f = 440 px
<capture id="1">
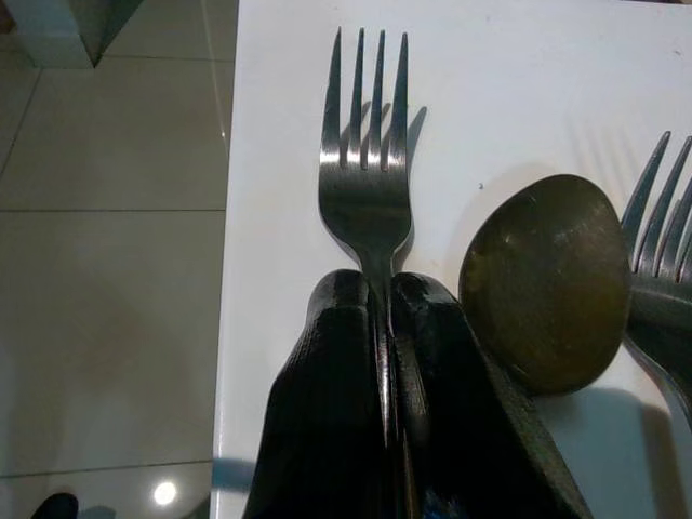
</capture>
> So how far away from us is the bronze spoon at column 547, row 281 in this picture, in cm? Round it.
10 centimetres
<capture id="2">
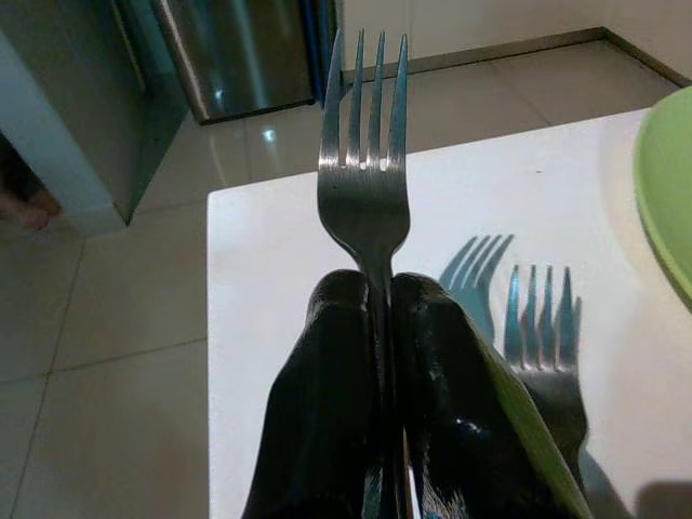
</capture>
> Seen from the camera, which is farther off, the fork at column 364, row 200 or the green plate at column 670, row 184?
the green plate
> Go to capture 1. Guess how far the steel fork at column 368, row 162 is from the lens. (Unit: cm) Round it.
12 centimetres
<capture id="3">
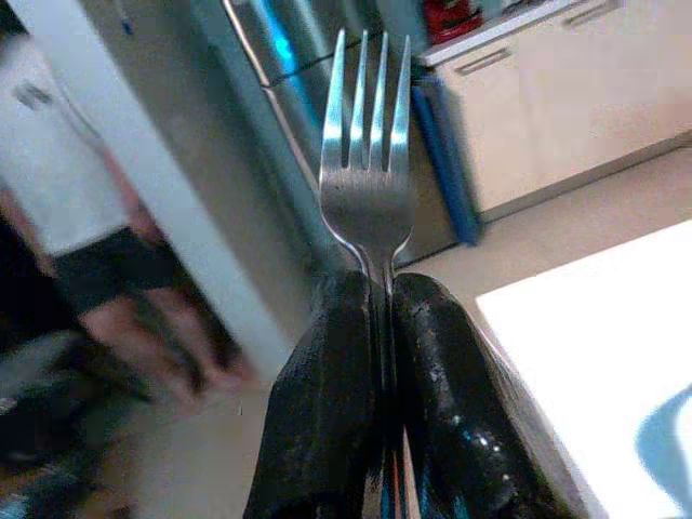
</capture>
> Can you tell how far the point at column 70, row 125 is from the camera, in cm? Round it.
107 centimetres
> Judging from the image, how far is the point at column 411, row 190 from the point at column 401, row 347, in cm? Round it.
5 centimetres
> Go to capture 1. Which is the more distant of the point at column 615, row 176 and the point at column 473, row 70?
the point at column 473, row 70
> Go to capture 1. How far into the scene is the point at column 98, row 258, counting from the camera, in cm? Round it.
85 centimetres
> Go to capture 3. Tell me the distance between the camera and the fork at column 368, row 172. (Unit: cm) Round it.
12 centimetres
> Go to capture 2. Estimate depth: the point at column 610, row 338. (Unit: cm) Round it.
17 centimetres
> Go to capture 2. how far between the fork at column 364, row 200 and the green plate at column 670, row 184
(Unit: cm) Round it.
18 centimetres
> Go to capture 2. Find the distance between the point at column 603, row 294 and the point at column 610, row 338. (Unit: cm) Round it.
2 centimetres
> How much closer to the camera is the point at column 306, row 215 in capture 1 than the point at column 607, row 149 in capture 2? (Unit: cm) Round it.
12 centimetres
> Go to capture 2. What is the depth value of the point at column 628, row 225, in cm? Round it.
21 centimetres
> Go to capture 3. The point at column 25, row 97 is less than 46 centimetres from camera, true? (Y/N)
N
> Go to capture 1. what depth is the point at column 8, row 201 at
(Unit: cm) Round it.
89 centimetres
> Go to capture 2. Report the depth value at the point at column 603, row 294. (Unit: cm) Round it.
18 centimetres
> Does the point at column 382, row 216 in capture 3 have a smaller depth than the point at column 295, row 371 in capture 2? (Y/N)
N
